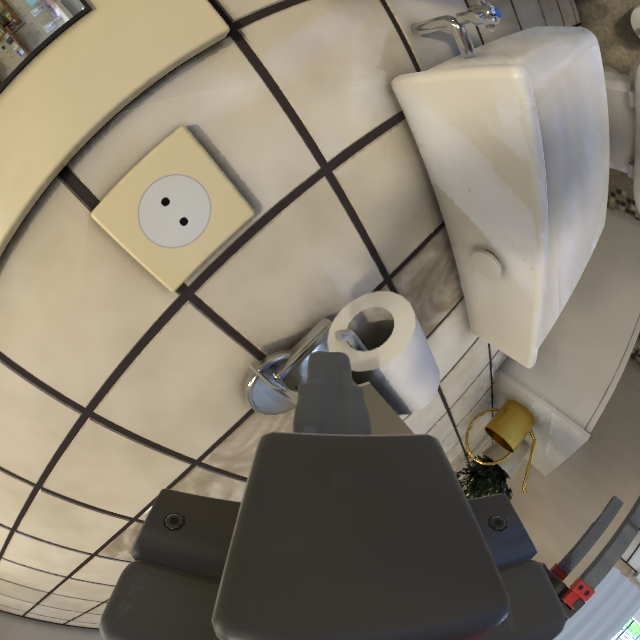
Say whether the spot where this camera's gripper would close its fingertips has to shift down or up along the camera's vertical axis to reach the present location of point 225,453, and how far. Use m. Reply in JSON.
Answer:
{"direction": "down", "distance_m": 0.129}

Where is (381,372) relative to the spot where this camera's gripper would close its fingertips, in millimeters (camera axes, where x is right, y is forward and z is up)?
(38, 40, -12)

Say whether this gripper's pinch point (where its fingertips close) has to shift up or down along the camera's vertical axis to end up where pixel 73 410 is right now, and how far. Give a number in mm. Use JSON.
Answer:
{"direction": "down", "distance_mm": 55}

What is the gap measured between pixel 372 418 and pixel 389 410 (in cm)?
1.6

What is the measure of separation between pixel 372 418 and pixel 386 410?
0.015 m

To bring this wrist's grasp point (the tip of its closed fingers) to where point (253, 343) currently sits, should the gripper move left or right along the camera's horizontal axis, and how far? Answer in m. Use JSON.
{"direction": "left", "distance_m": 0.065}

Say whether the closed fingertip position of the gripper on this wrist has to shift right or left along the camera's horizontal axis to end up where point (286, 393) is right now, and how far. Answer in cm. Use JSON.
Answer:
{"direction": "left", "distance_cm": 2.9}

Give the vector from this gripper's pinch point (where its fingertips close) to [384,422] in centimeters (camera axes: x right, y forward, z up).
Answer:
(4.8, 6.6, -5.8)

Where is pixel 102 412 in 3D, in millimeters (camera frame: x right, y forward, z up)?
(-196, 217, -83)

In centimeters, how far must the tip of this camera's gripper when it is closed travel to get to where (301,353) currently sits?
11.8

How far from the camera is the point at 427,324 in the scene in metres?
0.400

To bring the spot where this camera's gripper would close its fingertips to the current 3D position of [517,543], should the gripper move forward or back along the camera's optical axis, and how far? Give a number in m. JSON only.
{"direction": "back", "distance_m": 0.126}

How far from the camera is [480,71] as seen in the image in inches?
5.37

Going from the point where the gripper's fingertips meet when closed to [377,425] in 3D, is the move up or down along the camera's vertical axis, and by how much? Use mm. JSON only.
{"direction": "down", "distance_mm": 61}

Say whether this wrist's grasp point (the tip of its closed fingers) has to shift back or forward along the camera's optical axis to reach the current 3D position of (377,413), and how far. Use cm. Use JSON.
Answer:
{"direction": "forward", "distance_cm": 5.2}

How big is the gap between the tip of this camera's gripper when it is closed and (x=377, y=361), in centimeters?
5.2

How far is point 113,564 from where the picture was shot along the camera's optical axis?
1.020ft

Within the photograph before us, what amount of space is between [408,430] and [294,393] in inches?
4.62

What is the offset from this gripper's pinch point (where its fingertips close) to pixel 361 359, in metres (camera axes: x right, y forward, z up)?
(0.025, 0.047, -0.003)

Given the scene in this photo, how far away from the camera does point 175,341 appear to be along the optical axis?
23.0 centimetres
